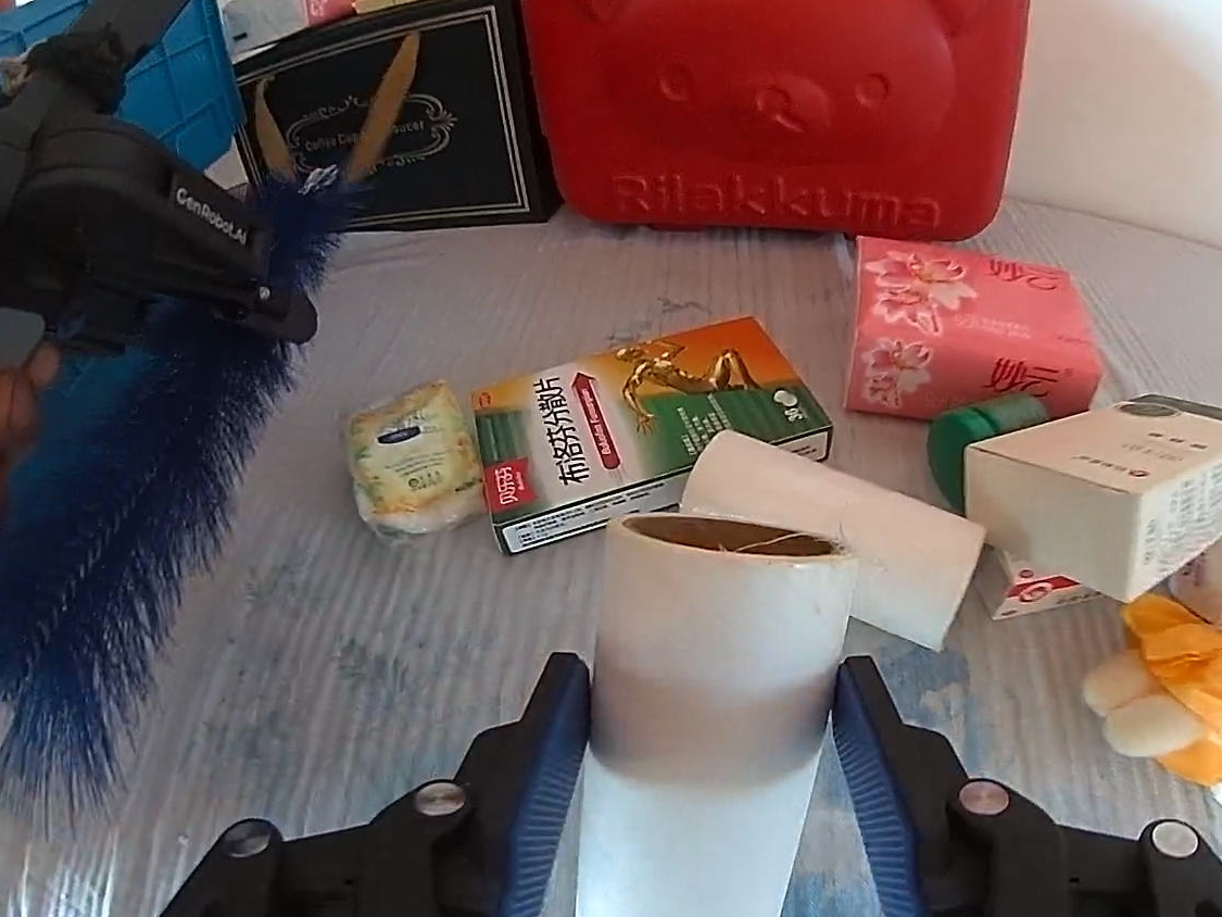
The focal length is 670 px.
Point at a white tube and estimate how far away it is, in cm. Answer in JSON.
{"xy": [914, 552], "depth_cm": 20.6}
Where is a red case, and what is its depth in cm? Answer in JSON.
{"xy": [751, 52], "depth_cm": 29.7}
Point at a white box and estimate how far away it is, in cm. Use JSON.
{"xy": [1113, 498], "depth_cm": 17.1}
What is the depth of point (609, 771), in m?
0.108
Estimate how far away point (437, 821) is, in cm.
7.0
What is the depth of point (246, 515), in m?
0.280
